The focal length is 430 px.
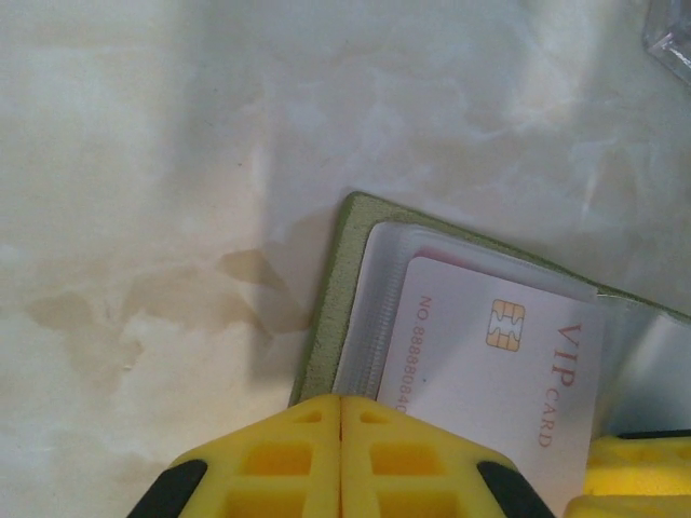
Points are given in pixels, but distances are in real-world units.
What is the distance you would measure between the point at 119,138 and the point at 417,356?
79 mm

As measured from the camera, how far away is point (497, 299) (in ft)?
0.339

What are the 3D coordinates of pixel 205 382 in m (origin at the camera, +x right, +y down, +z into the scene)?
(-0.028, 0.026, 0.090)

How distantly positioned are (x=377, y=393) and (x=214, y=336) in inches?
1.50

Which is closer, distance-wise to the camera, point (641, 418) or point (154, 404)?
point (154, 404)

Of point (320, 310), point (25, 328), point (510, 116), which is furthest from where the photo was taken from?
point (510, 116)

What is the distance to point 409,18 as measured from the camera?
4.29 inches

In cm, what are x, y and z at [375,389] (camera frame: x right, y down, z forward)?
(0.8, 2.8, 9.6)

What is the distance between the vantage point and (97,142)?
83 millimetres

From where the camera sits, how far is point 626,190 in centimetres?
14.0

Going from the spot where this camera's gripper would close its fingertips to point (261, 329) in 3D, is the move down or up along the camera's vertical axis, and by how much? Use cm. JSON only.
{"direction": "up", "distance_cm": 1.9}

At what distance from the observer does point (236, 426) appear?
0.093 meters

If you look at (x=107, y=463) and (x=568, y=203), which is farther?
(x=568, y=203)

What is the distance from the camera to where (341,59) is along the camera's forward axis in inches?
4.01

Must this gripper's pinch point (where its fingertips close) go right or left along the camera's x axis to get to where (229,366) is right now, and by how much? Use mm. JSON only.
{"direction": "left", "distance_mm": 24}

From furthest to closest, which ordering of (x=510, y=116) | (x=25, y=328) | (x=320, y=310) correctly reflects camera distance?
(x=510, y=116) → (x=320, y=310) → (x=25, y=328)

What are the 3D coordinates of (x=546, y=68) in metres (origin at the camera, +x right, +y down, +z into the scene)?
(0.063, -0.058, 0.127)

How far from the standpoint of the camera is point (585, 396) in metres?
0.109

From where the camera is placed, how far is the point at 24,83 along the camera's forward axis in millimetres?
78

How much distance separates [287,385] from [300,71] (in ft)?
0.238

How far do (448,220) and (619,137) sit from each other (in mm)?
74

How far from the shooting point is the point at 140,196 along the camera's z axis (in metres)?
0.086

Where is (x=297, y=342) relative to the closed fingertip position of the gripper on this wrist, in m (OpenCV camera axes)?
(-0.010, -0.016, 0.004)

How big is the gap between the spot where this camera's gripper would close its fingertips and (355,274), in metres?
0.032

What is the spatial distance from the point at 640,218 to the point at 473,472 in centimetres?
12.4

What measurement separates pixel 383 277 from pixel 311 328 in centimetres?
2.1

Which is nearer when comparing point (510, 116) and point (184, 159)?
point (184, 159)
